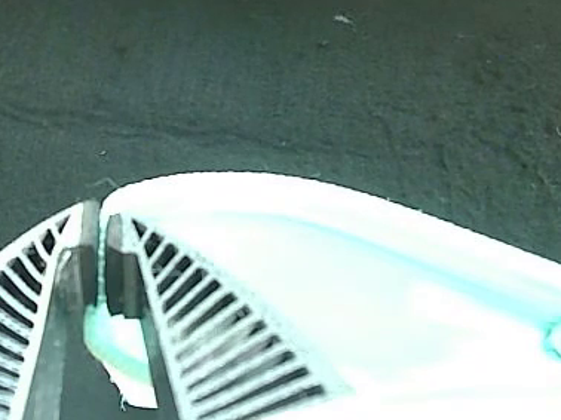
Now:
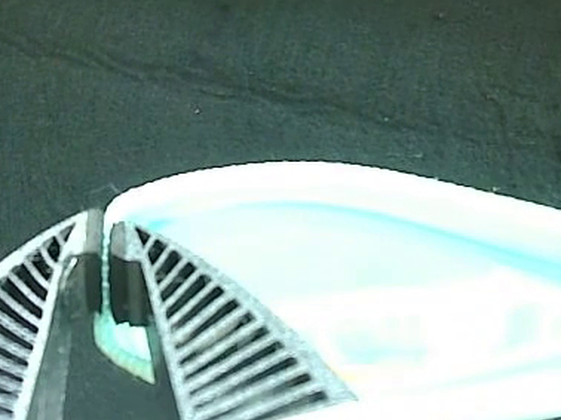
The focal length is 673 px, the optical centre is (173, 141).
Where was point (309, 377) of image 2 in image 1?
on the gripper
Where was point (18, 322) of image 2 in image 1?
on the gripper
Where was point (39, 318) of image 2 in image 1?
on the gripper
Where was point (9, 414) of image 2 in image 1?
on the gripper
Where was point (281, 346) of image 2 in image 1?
on the gripper
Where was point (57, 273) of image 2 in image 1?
on the gripper
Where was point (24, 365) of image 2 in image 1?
on the gripper
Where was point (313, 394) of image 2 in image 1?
on the gripper
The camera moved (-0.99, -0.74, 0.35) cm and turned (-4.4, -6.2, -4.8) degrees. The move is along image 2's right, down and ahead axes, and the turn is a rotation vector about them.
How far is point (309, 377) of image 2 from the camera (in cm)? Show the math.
Same point in image 1: it moves with the camera, so can't triangulate
Depth ≈ 9.2 cm
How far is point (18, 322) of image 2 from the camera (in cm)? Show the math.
Same point in image 1: it moves with the camera, so can't triangulate
Depth ≈ 10.7 cm
